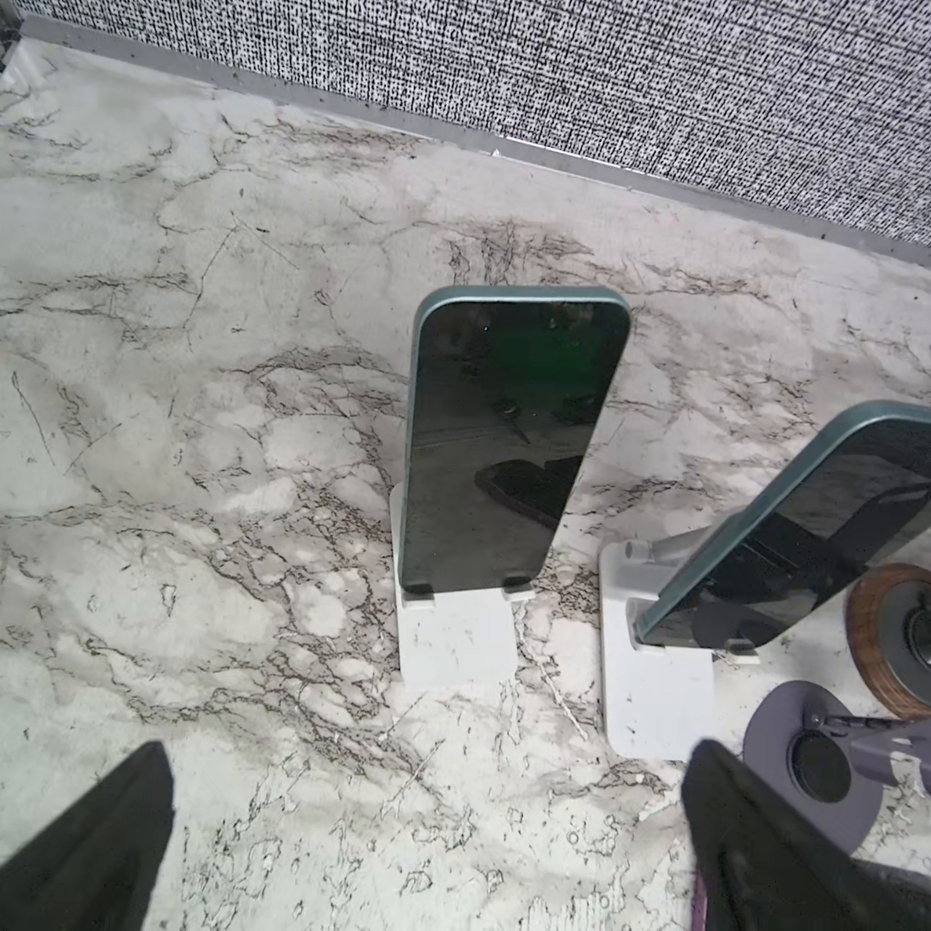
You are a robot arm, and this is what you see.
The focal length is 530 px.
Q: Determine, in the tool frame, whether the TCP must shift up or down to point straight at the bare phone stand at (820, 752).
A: Shift down.
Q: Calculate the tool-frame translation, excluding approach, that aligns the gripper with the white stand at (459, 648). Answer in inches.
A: Shift 0.8 in to the right and 4.8 in down.
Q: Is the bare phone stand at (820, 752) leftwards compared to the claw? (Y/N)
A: N
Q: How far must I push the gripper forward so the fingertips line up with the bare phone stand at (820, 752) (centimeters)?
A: 13.6 cm or so.
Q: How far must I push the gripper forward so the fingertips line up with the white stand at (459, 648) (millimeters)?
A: Close to 152 mm.
